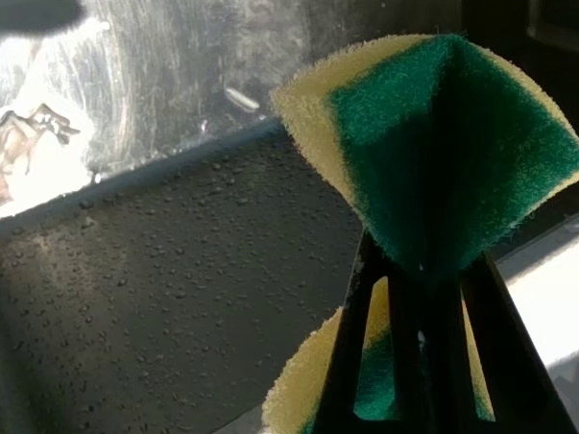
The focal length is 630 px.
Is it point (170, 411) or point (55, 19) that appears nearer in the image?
point (170, 411)

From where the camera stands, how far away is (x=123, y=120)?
14.77 inches

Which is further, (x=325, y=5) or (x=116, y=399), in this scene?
(x=325, y=5)

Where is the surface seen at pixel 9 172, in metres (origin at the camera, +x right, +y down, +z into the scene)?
(-0.146, -0.023, 0.348)

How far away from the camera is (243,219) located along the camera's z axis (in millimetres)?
360

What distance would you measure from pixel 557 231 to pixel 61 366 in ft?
0.793

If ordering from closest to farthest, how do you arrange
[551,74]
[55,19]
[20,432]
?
1. [20,432]
2. [55,19]
3. [551,74]

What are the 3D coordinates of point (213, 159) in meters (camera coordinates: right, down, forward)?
(-0.046, -0.035, 0.405)

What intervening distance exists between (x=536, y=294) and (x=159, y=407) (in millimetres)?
184

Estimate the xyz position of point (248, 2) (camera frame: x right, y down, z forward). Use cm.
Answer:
(-2.4, -13.2, 39.8)

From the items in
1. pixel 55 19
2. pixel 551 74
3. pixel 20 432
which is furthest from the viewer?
pixel 551 74

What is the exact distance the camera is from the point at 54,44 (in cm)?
34.5

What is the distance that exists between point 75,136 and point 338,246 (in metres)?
0.157

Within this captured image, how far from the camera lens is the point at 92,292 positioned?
0.312m

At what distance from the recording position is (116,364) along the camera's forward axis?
27.4 cm

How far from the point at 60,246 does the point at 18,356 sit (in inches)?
2.99

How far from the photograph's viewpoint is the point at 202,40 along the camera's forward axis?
0.388m

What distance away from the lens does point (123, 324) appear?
29.4 cm

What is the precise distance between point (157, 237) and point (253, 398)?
12.4 cm

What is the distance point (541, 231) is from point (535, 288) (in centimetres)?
3.4

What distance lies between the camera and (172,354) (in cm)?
27.8

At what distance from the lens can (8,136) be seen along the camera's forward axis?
343mm

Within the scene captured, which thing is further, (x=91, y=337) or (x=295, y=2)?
(x=295, y=2)
